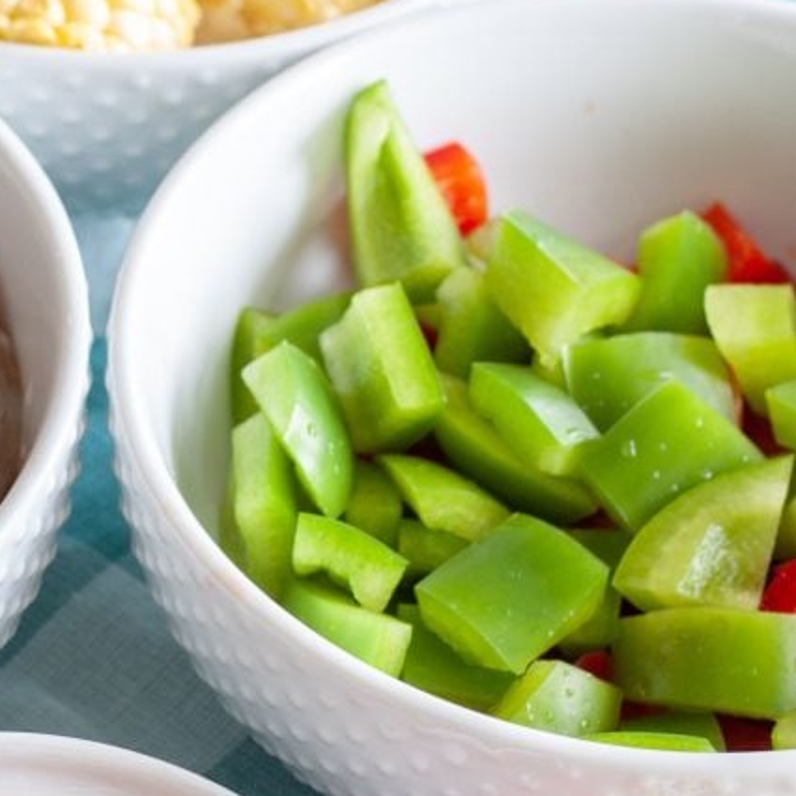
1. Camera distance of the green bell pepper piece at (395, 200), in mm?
688 millimeters, roughly.
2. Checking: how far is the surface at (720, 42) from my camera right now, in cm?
Its depth is about 69.7 centimeters.
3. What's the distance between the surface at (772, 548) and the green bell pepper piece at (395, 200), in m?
Roughly 0.108 meters.
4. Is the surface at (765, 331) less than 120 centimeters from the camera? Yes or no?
Yes
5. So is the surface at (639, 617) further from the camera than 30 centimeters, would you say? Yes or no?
Yes
